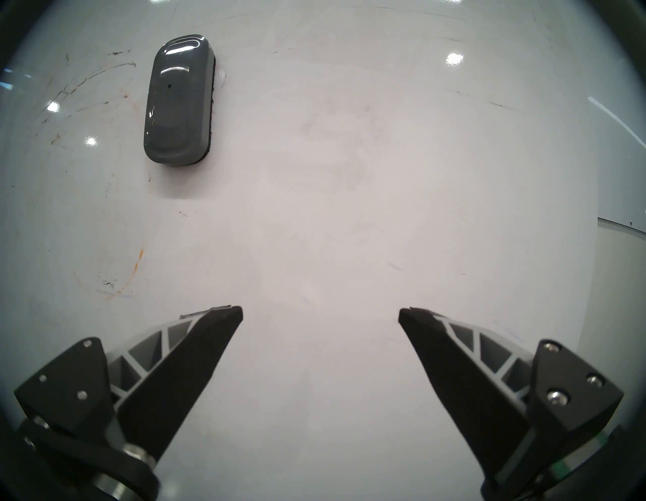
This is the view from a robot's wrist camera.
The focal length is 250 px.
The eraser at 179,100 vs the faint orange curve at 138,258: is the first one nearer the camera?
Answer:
yes
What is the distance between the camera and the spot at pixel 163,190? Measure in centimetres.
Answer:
22.3 cm from the camera.
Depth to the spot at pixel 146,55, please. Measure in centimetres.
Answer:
It's 21.5 cm away.
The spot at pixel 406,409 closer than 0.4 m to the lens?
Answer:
yes
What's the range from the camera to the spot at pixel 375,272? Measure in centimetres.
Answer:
The camera is 21.7 cm from the spot at pixel 375,272.
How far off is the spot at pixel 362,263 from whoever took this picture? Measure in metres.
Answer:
The spot at pixel 362,263 sits about 0.217 m away.
